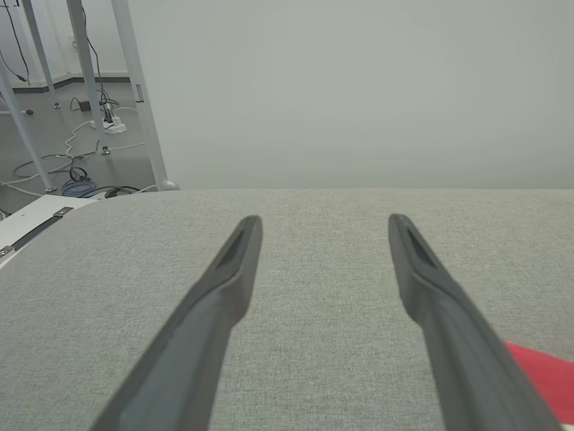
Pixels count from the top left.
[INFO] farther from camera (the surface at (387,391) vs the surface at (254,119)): the surface at (254,119)
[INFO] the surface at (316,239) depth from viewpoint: 35.7 centimeters
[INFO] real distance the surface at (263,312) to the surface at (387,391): 11.4 centimeters
